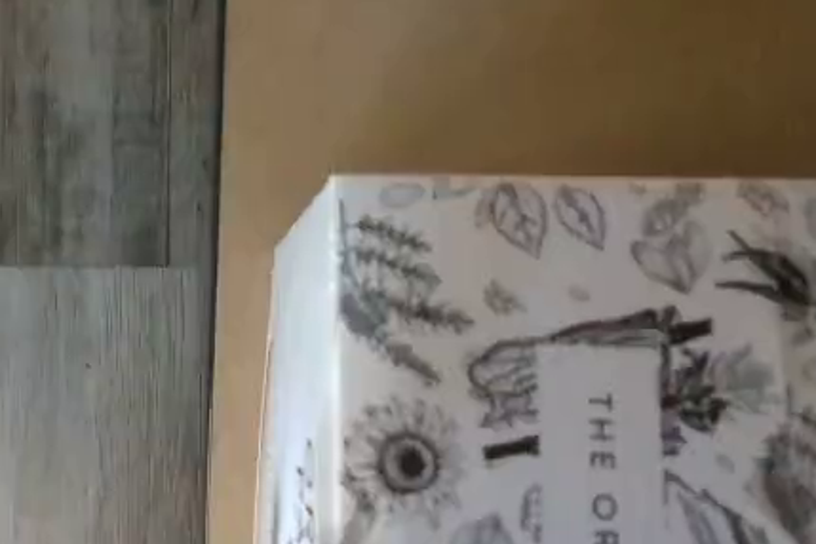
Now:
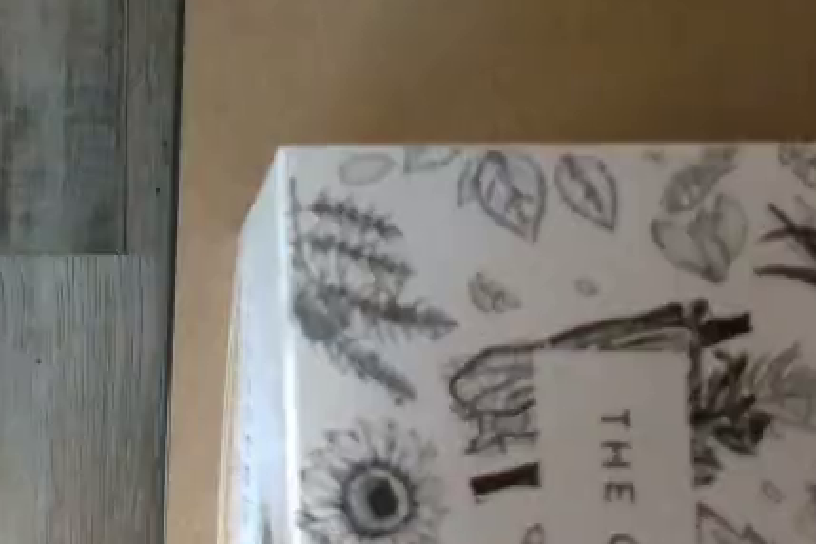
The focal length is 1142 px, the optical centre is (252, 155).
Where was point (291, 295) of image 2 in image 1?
[339, 297]
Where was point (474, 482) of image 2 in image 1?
[486, 450]
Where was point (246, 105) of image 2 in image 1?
[283, 131]
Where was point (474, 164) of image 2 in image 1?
[490, 194]
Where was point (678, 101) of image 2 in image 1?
[680, 127]
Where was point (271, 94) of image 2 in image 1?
[305, 120]
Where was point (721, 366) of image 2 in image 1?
[687, 361]
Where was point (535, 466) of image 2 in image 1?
[535, 438]
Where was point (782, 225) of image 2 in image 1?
[740, 247]
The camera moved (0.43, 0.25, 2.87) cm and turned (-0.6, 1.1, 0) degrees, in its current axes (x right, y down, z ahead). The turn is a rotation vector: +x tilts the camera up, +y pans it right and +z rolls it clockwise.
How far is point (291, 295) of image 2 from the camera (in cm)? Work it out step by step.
Match in image 1: (339, 297)
Lens distortion: small
With the camera's turn undone = (339, 297) rotated by (0.6, -1.1, 0) degrees = (317, 285)
Disparity in x = 317 − 291 = 26 px
Pixels from centre = 317 − 252 = 65 px
Depth = (focal length × move right − pixels from centre × move ahead) ÷ disparity = (1142 × 0.43 − 65 × 2.87) ÷ 26 = (491.06 − 186.55) ÷ 26 = 304.51 ÷ 26 = 11.7 cm
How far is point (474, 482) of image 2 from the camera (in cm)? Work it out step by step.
Match in image 1: (486, 450)
Lens distortion: small
With the camera's turn undone = (486, 450) rotated by (0.6, -1.1, 0) degrees = (463, 436)
Disparity in y = 436 − 482 = -46 px
Pixels from centre = 436 − 155 = 281 px
Depth = (focal length × move down − pixels from centre × move ahead) ÷ disparity = (1142 × 0.25 − 281 × 2.87) ÷ (-46) = (285.5 − 806.47) ÷ (-46) = -520.97 ÷ (-46) = 11.3 cm
